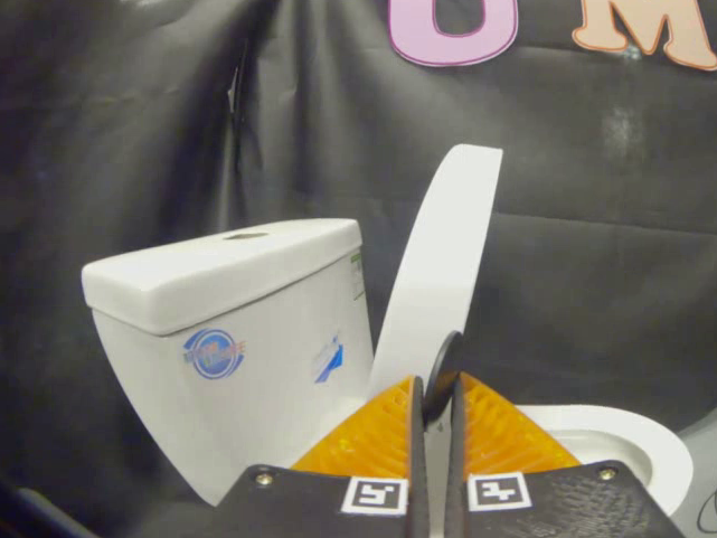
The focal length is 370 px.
Q: Determine the distance from pixel (x=405, y=38) to pixel (x=263, y=18). Give it in mm. Roughly is fine.
A: 343 millimetres.
Q: Where in the image do you see the tank, and how far from the camera (in mm)?
A: (x=225, y=314), 262 millimetres
Q: Does this frame include the seat? Yes or no?
A: Yes.
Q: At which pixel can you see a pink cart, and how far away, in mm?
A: Can't see any pink cart.
